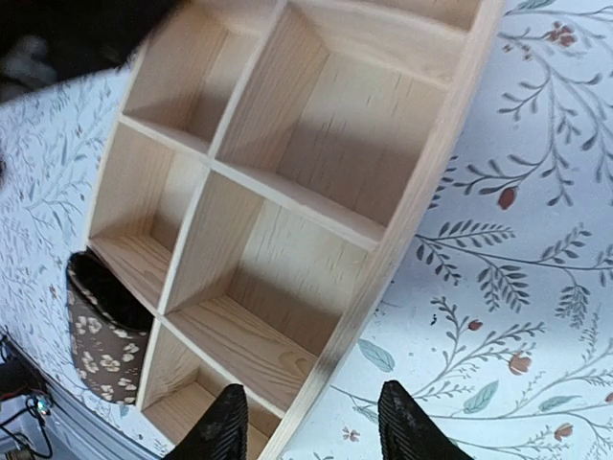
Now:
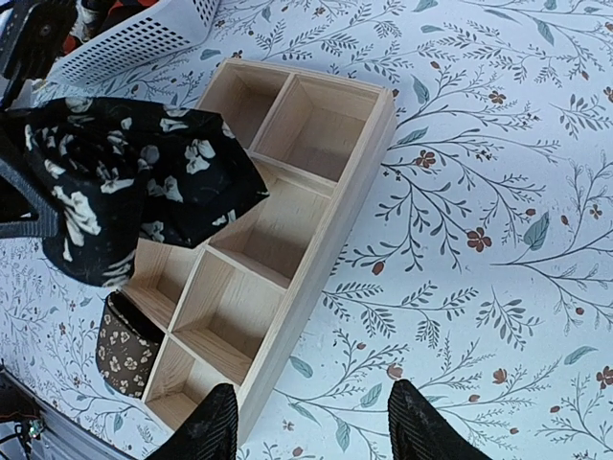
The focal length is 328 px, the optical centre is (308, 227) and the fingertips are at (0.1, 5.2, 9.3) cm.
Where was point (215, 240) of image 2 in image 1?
[227, 150]
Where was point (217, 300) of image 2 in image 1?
[239, 250]
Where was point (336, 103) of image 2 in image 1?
out of view
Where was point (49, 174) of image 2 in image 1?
out of view
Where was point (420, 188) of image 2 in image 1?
[562, 75]
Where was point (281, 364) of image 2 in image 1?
[346, 355]
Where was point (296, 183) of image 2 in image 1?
[363, 55]
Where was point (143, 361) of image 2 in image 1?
[127, 360]
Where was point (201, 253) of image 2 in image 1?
[204, 175]
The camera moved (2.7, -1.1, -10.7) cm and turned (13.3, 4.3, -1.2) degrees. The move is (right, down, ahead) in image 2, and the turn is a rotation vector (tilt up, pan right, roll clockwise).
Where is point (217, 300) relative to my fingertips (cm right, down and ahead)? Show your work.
Match in image 1: (239, 250)
Lens distortion: too large to triangulate
Depth by eye ~ 27.1 cm
Right of the camera ~ -7.8 cm
Down from the camera ~ 6.3 cm
Offset = (right, down, depth) - fingertips = (-7.8, 6.3, 27.1) - (0.1, 5.2, 9.3) = (-7.9, 1.1, 17.8) cm
Is that point where the fingertips would close? no
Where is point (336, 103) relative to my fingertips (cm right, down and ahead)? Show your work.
Match in image 1: out of view, so can't triangulate
Depth by eye ~ 25.3 cm
Right of the camera ~ 2.3 cm
Down from the camera ~ -10.2 cm
Offset = (right, down, depth) - fingertips = (2.3, -10.2, 25.3) - (0.1, 5.2, 9.3) = (2.2, -15.4, 16.0) cm
Is that point where the fingertips would close? no
